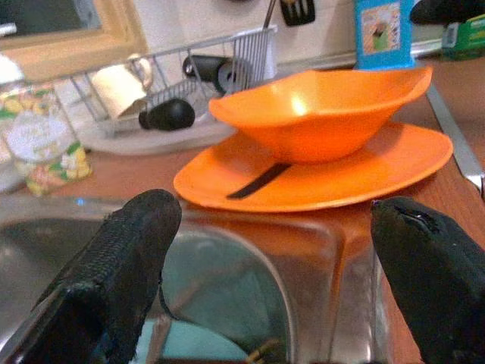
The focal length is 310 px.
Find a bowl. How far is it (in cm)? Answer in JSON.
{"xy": [314, 117], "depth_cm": 20.3}
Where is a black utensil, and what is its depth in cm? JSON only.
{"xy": [298, 11], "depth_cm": 71.1}
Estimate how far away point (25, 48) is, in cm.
51.7
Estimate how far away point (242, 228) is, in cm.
22.5
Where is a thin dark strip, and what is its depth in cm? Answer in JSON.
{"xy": [276, 168], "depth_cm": 28.9}
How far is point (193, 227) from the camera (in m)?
0.243
